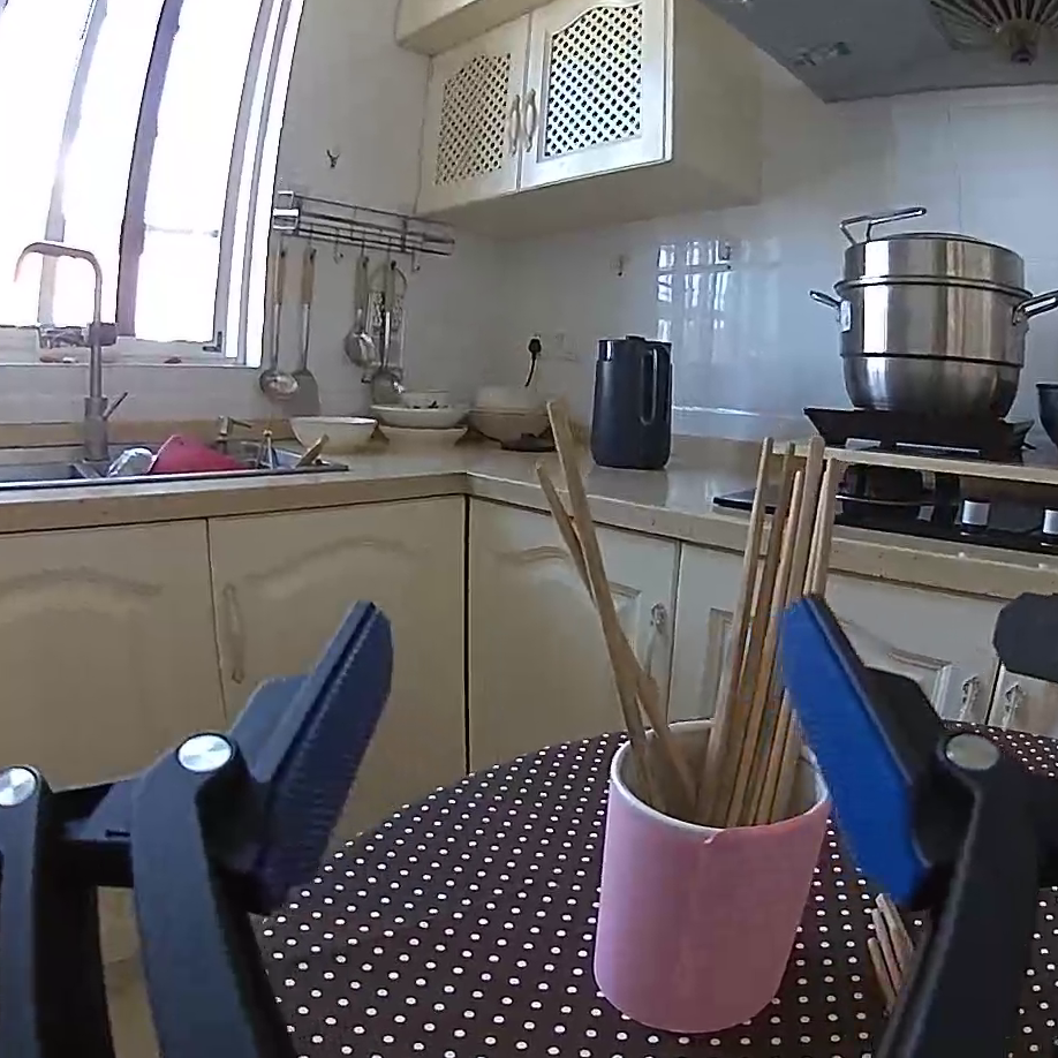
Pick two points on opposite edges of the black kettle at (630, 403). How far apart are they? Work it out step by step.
True size ≈ 13.5 cm
Opposite edges: (594, 403), (671, 403)
Size in the image = 671 - 594 = 77 px
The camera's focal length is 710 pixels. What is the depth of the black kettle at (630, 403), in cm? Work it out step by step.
Distance from the camera = focal length × true size / size in the image = 710 × 13.5 / 77 = 124.5 cm
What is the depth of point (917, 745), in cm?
7.3
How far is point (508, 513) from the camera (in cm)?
105.1
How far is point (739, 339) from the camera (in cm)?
145.0
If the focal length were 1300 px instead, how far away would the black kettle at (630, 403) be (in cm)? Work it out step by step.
Distance from the camera = focal length × true size / size in the image = 1300 × 13.5 / 77 = 227.9 cm
